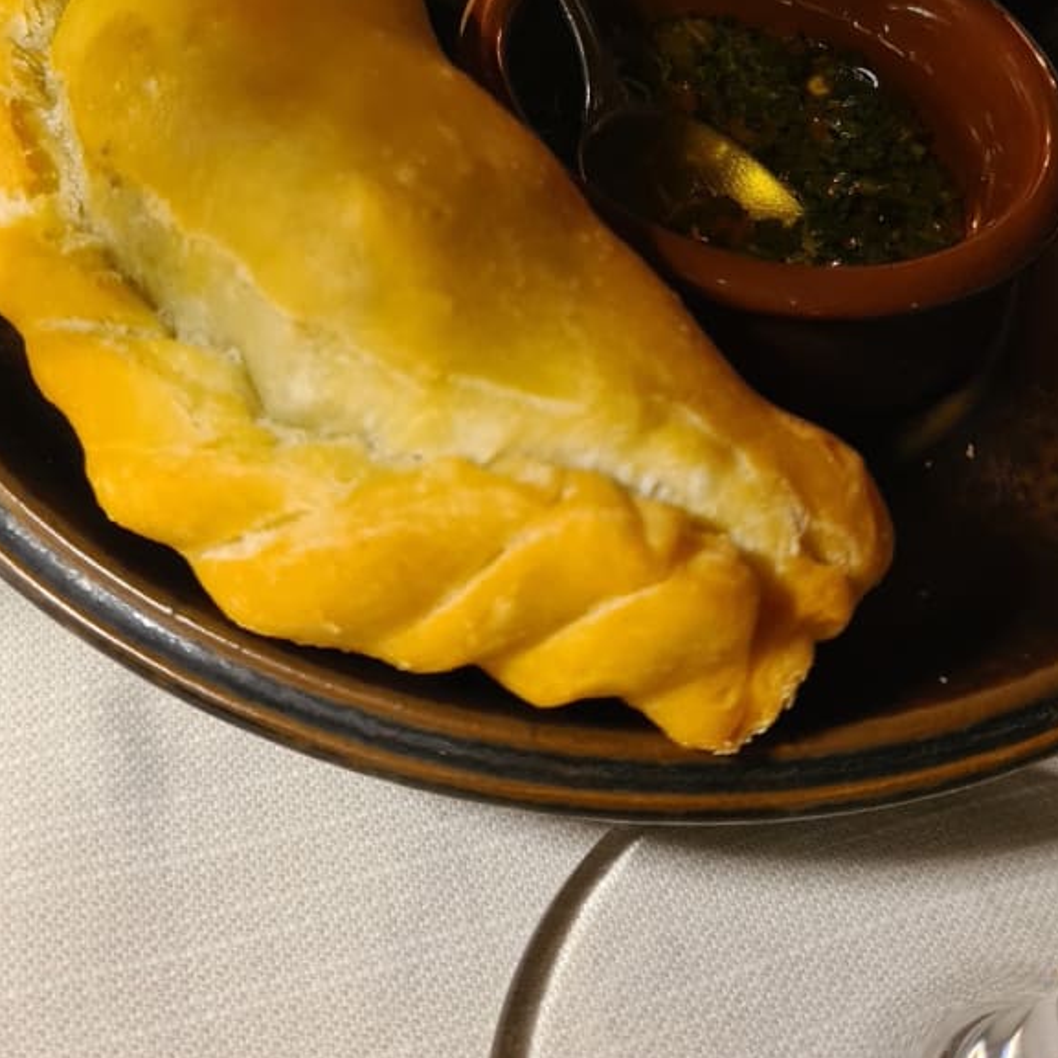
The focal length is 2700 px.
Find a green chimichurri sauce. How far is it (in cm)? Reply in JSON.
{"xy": [796, 144], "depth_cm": 35.9}
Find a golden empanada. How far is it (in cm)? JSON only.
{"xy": [359, 311], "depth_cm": 30.1}
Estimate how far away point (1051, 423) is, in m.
0.35
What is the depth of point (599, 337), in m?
0.30
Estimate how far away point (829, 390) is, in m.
0.33
